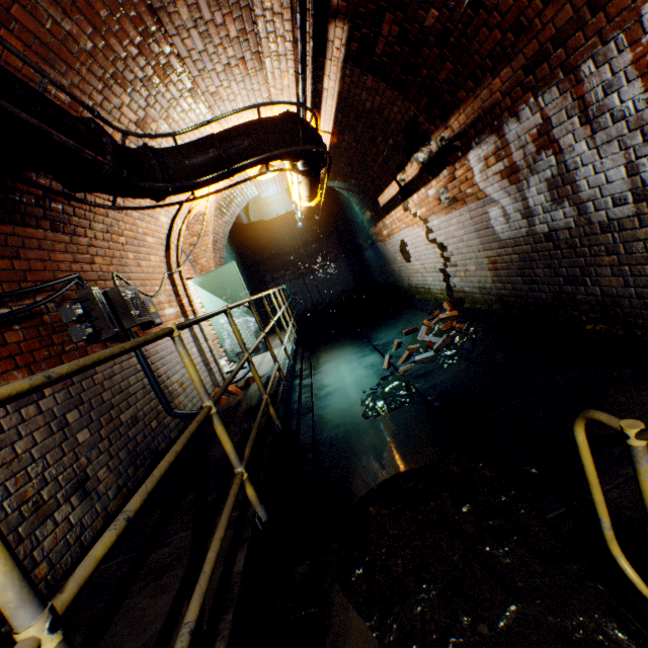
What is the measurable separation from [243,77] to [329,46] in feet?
3.59

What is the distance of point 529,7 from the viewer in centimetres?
230

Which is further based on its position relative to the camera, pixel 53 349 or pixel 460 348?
pixel 460 348

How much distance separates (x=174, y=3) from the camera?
2.74 metres

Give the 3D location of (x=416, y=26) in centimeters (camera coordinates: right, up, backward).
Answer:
(88, 282, -307)

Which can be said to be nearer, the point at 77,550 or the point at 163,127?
the point at 77,550

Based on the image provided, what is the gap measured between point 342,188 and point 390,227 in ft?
6.60

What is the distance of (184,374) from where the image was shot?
4.84 m

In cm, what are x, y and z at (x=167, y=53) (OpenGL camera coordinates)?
(-160, 277, -331)

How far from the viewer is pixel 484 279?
4.65 m

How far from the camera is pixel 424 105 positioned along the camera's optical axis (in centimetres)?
392

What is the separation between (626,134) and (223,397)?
15.7ft

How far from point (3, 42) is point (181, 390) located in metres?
3.73

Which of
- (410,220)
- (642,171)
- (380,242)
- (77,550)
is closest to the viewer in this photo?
(642,171)

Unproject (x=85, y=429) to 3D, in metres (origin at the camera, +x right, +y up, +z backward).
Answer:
(-2.03, -0.90, -2.75)

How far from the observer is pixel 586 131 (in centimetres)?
239

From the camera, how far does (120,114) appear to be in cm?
345

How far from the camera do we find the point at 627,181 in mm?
2275

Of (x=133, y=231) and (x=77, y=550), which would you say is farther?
(x=133, y=231)

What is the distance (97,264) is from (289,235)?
10.6 metres

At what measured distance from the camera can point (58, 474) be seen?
93.5 inches

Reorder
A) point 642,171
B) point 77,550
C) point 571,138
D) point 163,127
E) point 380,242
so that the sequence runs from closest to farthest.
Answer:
1. point 642,171
2. point 77,550
3. point 571,138
4. point 163,127
5. point 380,242

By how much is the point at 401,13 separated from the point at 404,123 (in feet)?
5.00
